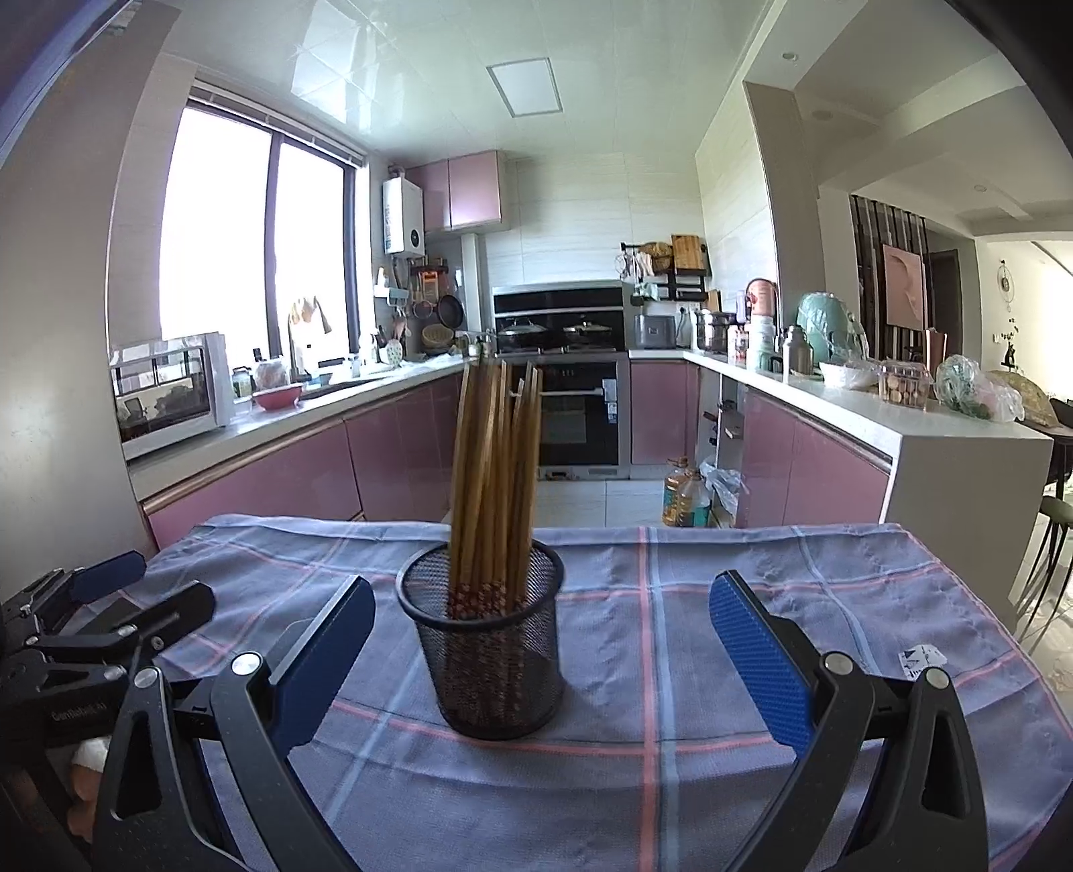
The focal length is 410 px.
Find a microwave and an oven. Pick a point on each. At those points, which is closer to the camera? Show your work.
Microwave: pixel (199, 398), depth ≈ 75.3 cm
Oven: pixel (587, 389), depth ≈ 244.6 cm
Depths: 75.3 < 244.6
Closer: microwave
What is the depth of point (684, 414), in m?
2.392
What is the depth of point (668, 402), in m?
2.386
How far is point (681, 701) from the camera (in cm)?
22.0
